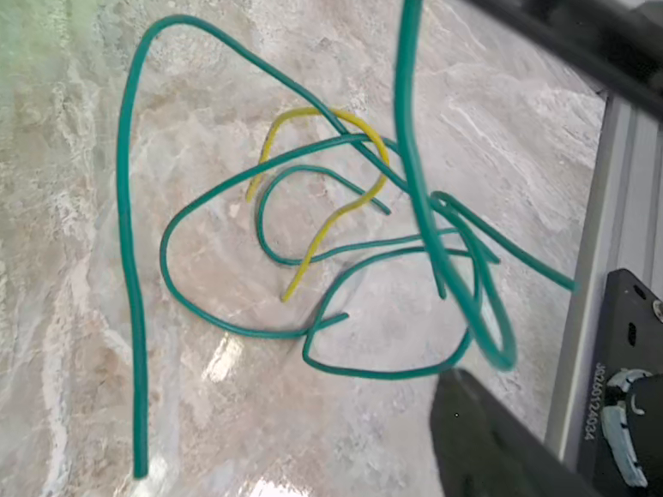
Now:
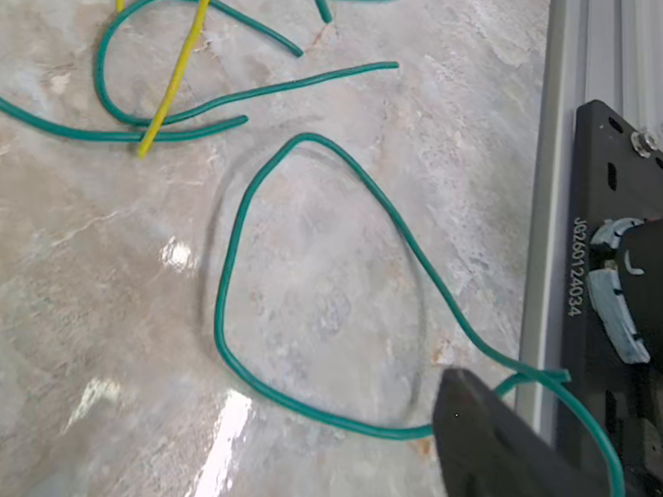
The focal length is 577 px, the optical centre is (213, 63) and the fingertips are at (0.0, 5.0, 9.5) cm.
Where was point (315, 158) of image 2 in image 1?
[394, 284]
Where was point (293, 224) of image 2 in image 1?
[378, 329]
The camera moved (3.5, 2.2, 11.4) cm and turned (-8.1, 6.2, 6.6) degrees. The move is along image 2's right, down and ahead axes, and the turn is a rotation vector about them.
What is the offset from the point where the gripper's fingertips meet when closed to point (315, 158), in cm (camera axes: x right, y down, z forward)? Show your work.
Match in image 1: (394, 284)
Lens distortion: small
With the camera's turn undone = (394, 284) rotated by (8.1, -6.2, -6.6) degrees = (340, 173)
Parallax in x = 340 - 315 = 25 px
Pixels from centre = 340 - 213 = 127 px
Depth = (focal length * move right - pixels from centre * move ahead) / parallax = (577 * 3.5 - 127 * 11.4) / 25 = (2019.5 - 1447.8) / 25 = 571.7 / 25 = 22.9 cm
Right of the camera ≈ 4.0 cm
Down from the camera ≈ 3.5 cm
From the fingertips = (right, down, depth) - fingertips = (4.0, 3.5, 22.9) - (0.0, 5.0, 9.5) = (4.0, -1.5, 13.4) cm
Between the fingers? no
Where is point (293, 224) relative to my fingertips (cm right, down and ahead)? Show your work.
Match in image 1: (378, 329)
Lens distortion: small
With the camera's turn undone = (378, 329) rotated by (8.1, -6.2, -6.6) degrees = (328, 215)
Parallax in x = 328 - 293 = 35 px
Pixels from centre = 328 - 213 = 115 px
Depth = (focal length * move right - pixels from centre * move ahead) / parallax = (577 * 3.5 - 115 * 11.4) / 35 = (2019.5 - 1311) / 35 = 708.5 / 35 = 20.2 cm
Right of the camera ≈ 2.8 cm
Down from the camera ≈ 5.3 cm
From the fingertips = (right, down, depth) - fingertips = (2.8, 5.3, 20.2) - (0.0, 5.0, 9.5) = (2.8, 0.3, 10.7) cm
Between the fingers? no
